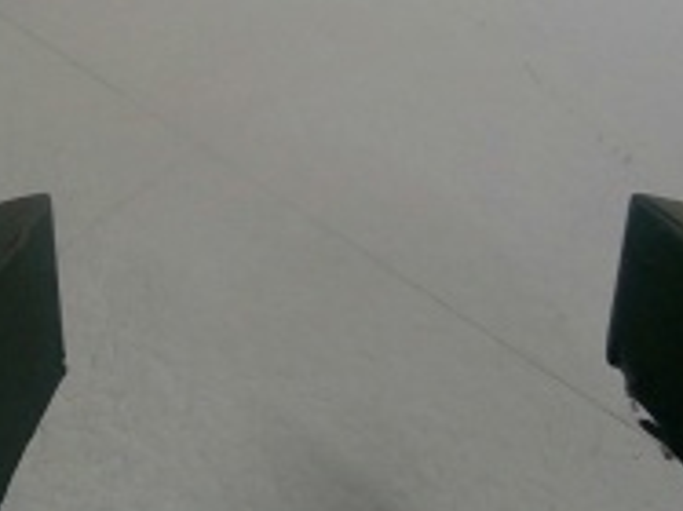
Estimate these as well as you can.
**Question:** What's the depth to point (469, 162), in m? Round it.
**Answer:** 0.20 meters.

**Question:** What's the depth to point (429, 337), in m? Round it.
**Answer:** 0.17 meters.

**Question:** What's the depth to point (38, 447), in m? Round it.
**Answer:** 0.14 meters.

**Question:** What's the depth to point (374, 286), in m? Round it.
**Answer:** 0.17 meters.

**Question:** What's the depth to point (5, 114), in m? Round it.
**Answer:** 0.19 meters.

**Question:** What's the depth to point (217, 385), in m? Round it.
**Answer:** 0.15 meters.

